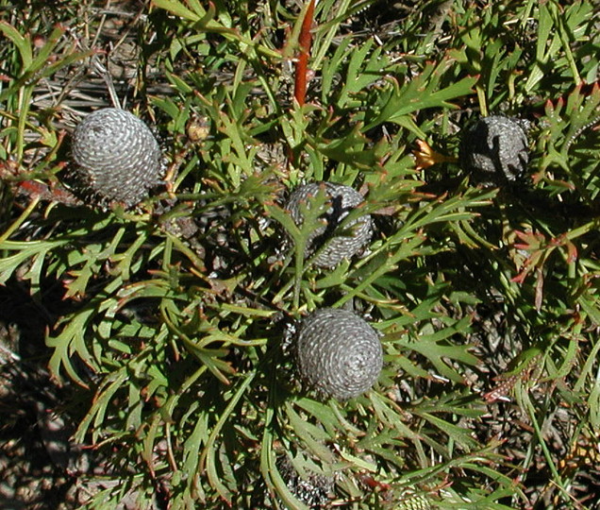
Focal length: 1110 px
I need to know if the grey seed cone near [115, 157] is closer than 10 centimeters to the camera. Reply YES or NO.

NO

